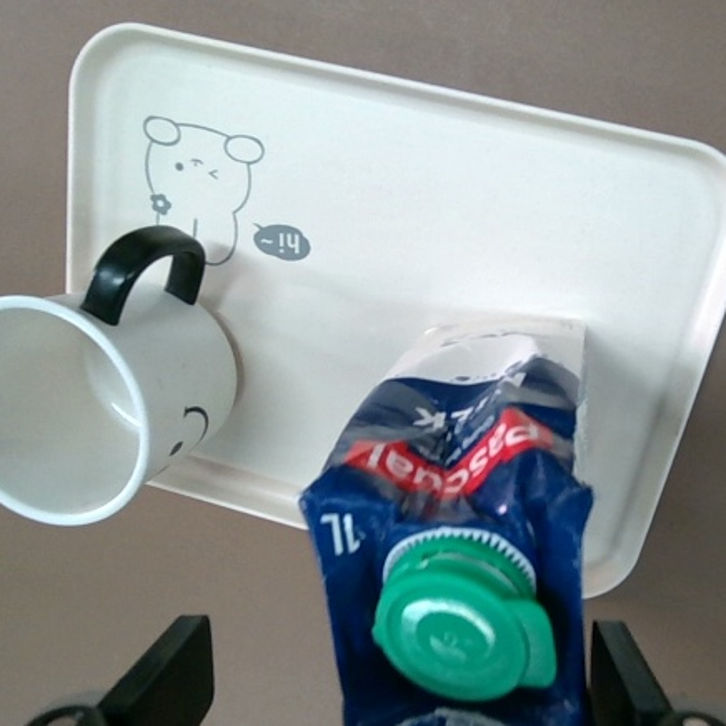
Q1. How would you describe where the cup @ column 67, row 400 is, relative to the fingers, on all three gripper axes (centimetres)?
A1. 17.2 centimetres to the left, then 4.3 centimetres up, then 15.2 centimetres forward

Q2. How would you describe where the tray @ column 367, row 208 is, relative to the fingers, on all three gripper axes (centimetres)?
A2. 2.6 centimetres to the left, then 13.2 centimetres up, then 14.8 centimetres forward

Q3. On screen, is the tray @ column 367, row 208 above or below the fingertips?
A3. above

